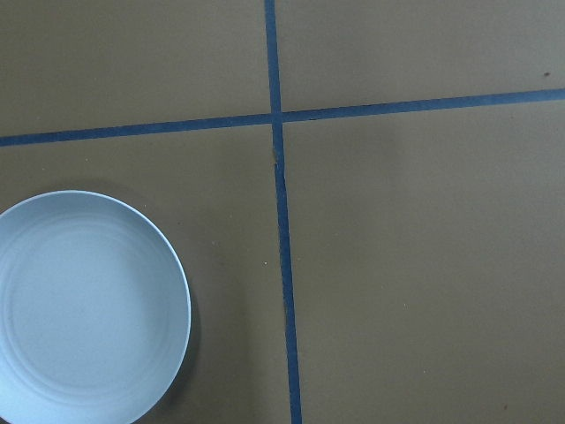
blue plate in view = 1.
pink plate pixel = Not in frame.
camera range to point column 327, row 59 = 40.7 centimeters.
